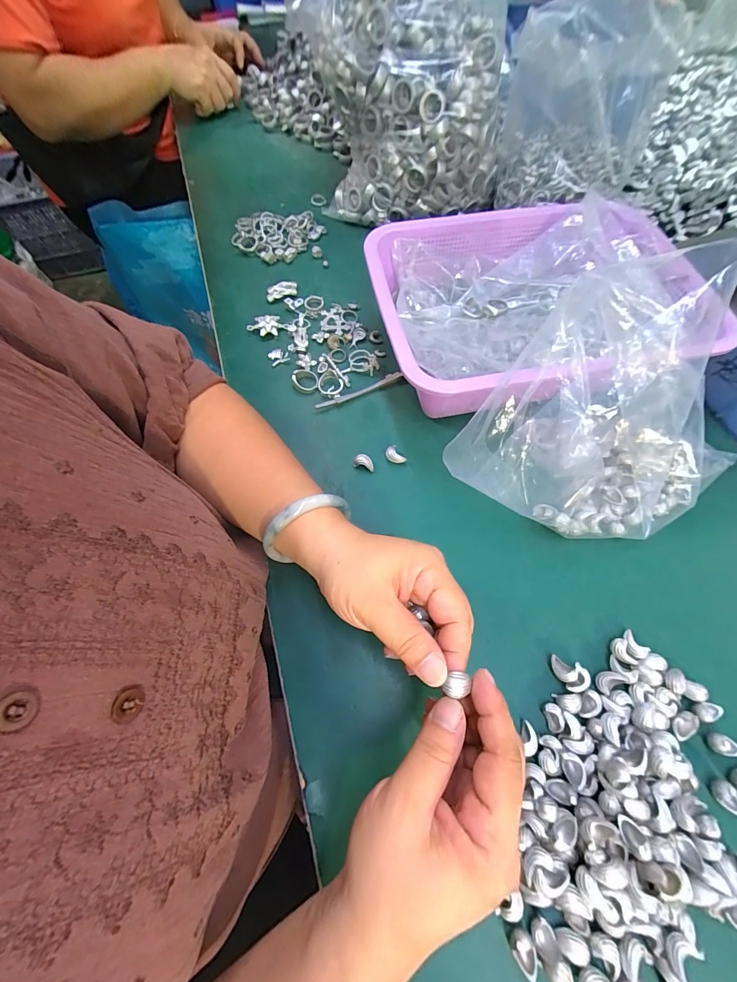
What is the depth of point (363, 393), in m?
0.377
